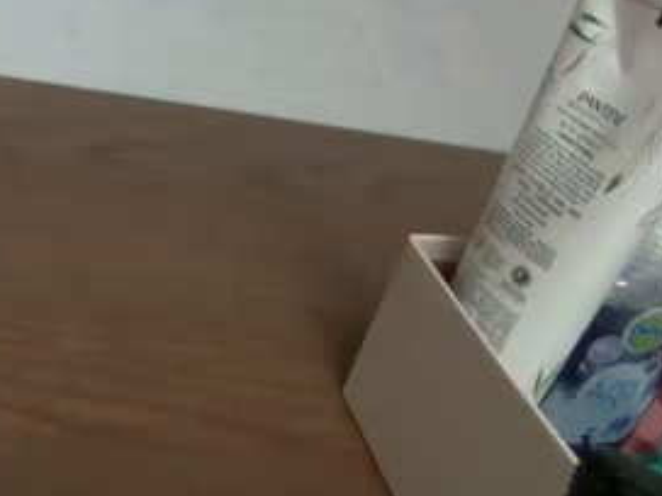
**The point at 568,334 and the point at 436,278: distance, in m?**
0.05m.

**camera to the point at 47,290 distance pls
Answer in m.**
0.37m.

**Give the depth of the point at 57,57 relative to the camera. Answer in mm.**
557mm.

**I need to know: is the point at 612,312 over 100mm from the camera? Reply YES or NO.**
YES.

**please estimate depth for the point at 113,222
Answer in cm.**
44cm.

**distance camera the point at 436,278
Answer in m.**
0.32m.

